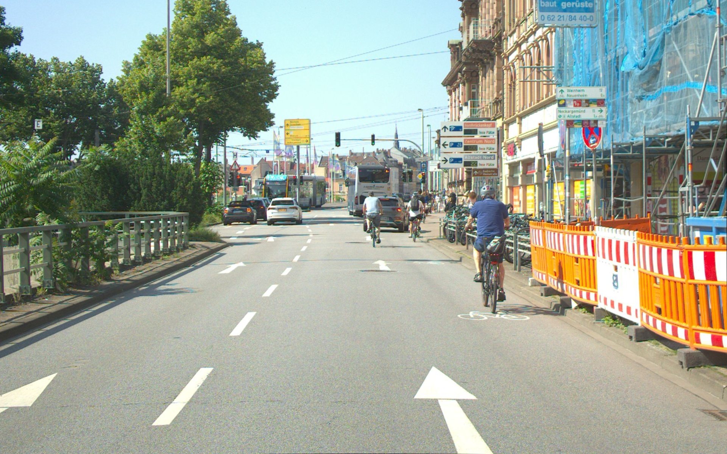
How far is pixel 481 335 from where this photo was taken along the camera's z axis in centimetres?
1518

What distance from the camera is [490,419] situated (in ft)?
30.6

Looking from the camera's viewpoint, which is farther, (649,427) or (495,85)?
(495,85)

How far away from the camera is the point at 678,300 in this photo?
12.2m

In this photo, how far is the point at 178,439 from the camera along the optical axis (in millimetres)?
8537

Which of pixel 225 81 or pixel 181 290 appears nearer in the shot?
pixel 181 290

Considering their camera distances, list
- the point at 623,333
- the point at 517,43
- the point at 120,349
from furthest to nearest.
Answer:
the point at 517,43 → the point at 623,333 → the point at 120,349

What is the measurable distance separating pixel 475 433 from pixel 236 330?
7.27 m

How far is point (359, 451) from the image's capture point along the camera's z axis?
8.07 meters

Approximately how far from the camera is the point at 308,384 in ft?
35.7

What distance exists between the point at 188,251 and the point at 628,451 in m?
29.4

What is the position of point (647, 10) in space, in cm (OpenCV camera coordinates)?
(585, -431, 2651)

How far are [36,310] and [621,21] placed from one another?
16.5m

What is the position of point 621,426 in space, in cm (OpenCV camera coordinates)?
(183, 143, 913)

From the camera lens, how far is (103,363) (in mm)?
12599

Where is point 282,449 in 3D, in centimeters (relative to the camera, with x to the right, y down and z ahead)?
(-49, 140, 808)

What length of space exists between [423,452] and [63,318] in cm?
1087

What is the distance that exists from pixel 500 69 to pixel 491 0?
26.3 ft

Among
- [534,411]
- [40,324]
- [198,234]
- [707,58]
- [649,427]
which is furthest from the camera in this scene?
[198,234]

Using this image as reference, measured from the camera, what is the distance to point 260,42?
73301 mm

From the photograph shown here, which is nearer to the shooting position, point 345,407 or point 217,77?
point 345,407

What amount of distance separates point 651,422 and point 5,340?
8334 millimetres

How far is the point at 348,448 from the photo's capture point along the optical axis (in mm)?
8150
